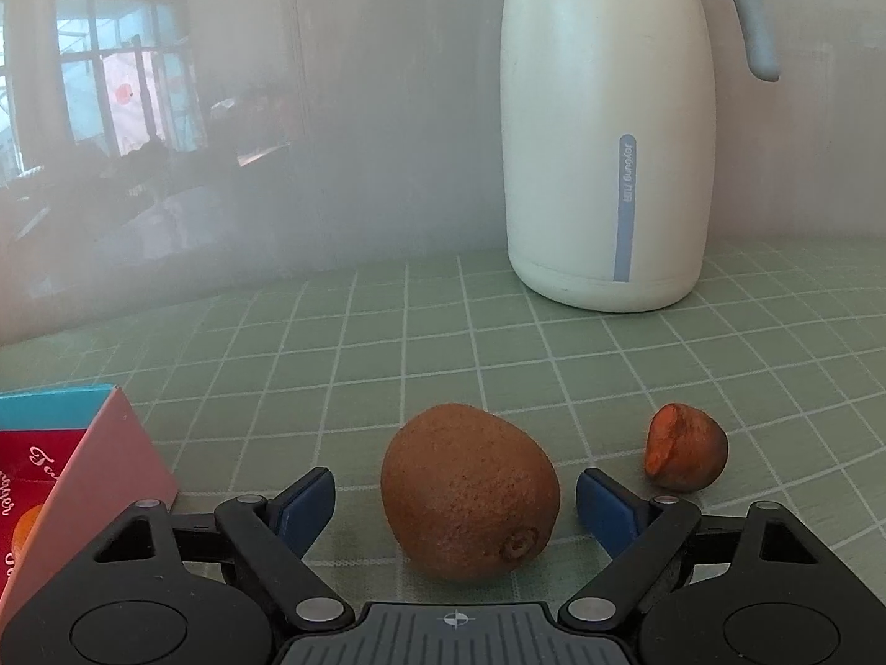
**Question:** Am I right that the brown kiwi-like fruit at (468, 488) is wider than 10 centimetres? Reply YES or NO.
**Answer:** NO

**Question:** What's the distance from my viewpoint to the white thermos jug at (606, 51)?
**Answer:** The white thermos jug at (606, 51) appears at a camera distance of 17 centimetres.

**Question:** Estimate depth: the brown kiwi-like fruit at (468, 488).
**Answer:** The distance from the camera to the brown kiwi-like fruit at (468, 488) is 12 centimetres.

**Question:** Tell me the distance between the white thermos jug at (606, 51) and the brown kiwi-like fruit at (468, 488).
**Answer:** The distance of the white thermos jug at (606, 51) from the brown kiwi-like fruit at (468, 488) is about 20 centimetres.

